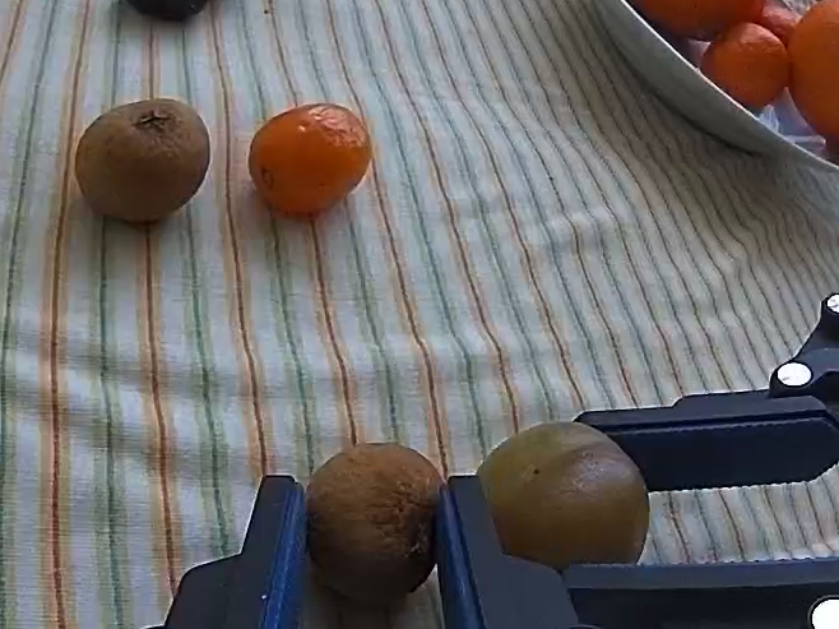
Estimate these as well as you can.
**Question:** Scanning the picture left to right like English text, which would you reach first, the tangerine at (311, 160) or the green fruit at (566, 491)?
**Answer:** The tangerine.

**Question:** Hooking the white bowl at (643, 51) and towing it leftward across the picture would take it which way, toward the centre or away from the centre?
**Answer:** Toward the centre.

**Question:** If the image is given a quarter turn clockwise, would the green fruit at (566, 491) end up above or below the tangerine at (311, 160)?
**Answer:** Below.

